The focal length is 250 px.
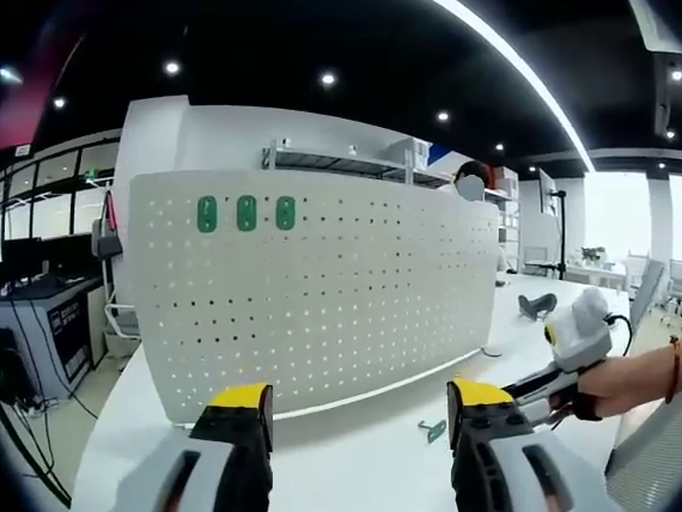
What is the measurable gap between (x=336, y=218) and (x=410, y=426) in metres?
0.34

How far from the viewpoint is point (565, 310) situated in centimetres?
17.7

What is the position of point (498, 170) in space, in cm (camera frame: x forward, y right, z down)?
(422.6, 316.8, -179.0)

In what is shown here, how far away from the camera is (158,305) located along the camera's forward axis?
0.855ft

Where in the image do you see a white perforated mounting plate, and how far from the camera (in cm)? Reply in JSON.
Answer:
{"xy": [326, 297], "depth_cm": 35.9}

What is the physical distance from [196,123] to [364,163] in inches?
77.66

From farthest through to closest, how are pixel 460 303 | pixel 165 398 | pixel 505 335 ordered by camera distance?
pixel 505 335
pixel 460 303
pixel 165 398

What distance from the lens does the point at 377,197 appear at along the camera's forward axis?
379 millimetres

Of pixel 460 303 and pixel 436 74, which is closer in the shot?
pixel 460 303

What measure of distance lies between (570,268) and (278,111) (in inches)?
161.62

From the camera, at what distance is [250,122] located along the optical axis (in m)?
2.49

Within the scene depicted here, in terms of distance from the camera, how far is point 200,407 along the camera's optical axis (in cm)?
28.6

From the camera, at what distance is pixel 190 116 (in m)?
2.17

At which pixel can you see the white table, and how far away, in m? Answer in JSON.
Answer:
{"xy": [361, 476], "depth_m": 0.222}

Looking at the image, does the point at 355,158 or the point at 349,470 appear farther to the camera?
the point at 355,158

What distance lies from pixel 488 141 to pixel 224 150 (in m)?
4.22

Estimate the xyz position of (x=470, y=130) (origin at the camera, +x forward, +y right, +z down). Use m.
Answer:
(3.435, 2.114, -2.112)

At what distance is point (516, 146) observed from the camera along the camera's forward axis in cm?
365.1

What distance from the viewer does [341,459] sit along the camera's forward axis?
10.03 inches

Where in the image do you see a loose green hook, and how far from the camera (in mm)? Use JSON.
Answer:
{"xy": [431, 430], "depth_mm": 280}
